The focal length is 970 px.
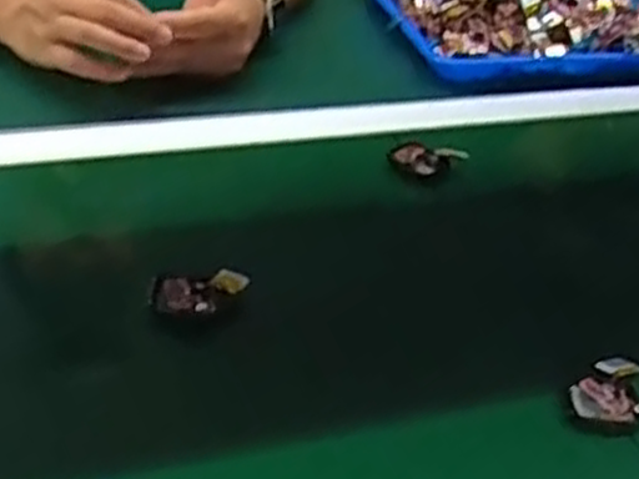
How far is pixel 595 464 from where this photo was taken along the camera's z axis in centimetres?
54.5

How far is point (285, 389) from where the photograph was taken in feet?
2.537

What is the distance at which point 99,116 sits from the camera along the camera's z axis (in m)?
0.837

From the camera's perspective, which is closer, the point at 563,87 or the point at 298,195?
the point at 298,195

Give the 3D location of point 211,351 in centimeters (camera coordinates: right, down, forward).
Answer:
(-8.8, 9.2, 79.5)

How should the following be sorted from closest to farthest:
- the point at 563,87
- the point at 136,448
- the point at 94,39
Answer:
the point at 94,39 < the point at 136,448 < the point at 563,87

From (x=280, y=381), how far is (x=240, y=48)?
10.85 inches

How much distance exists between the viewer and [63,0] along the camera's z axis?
2.448 ft

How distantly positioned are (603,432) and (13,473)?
1.807 feet

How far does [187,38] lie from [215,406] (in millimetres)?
295

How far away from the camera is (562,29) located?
936 millimetres

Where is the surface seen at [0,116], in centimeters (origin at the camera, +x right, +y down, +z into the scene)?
(-27.1, -10.4, 83.4)

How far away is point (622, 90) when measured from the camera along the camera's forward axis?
0.916m

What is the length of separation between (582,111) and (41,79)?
47.9cm

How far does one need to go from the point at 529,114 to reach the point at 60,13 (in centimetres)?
39.8

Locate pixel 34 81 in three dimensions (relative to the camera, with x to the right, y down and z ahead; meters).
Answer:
(-0.242, -0.134, 0.833)

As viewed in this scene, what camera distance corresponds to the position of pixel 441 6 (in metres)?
0.954

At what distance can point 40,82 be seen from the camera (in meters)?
0.832

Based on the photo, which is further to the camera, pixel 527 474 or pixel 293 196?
pixel 293 196

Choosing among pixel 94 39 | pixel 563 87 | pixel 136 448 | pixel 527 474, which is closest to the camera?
pixel 527 474

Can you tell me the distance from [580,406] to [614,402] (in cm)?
1.9

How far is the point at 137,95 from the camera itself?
82.8 cm

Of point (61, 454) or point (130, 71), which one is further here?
point (61, 454)
